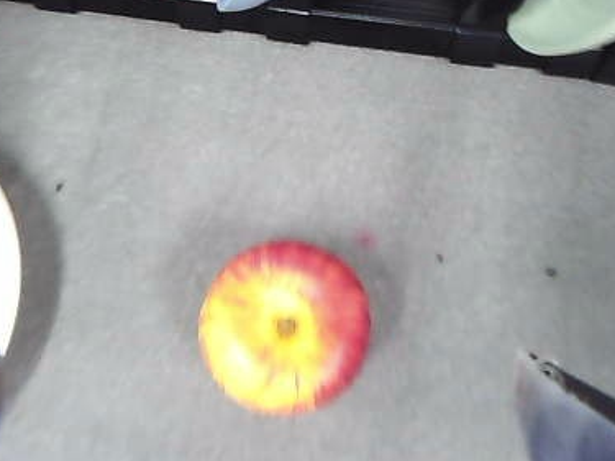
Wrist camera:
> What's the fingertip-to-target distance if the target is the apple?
15.9 cm
